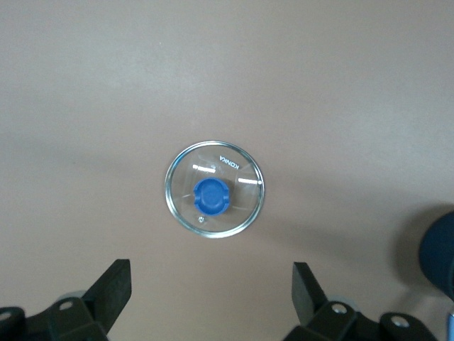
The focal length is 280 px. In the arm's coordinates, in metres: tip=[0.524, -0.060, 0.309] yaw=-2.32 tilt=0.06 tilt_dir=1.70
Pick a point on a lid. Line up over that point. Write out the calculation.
Lid: pixel (212, 197)
Where the gripper would land: (230, 184)
Offset right in the picture ~ -0.027 m
Offset up in the picture ~ -0.010 m
Picture right, in the arm's axes = (cos(yaw), sin(yaw)) = (cos(-2.32), sin(-2.32)) = (-0.681, -0.732)
Picture up, in the arm's axes = (-sin(yaw), cos(yaw)) = (0.732, -0.681)
Move = offset right * picture right + offset up * picture up = -0.027 * (-0.681, -0.732) + (-0.010) * (0.732, -0.681) = (0.011, 0.027) m
Goal = tip + move = (0.524, -0.060) + (0.011, 0.027) = (0.535, -0.033) m
Length of the move = sqrt(0.011**2 + 0.027**2) = 0.029 m
Lined up before moving (within 0.02 m)? 0.029 >= 0.02, so no
